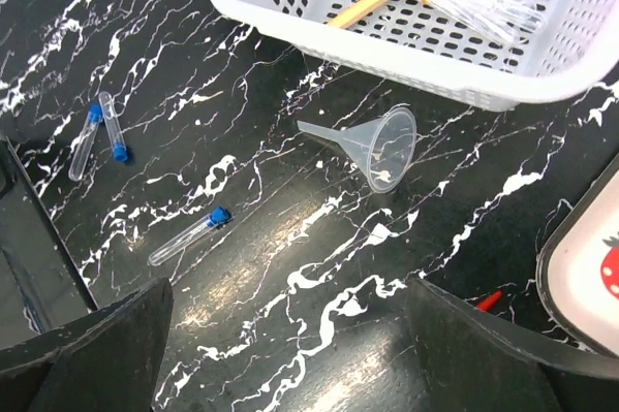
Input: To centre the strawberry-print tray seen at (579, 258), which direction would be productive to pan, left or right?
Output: right
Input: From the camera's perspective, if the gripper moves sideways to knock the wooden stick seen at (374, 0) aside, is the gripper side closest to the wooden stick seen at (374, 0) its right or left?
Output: right
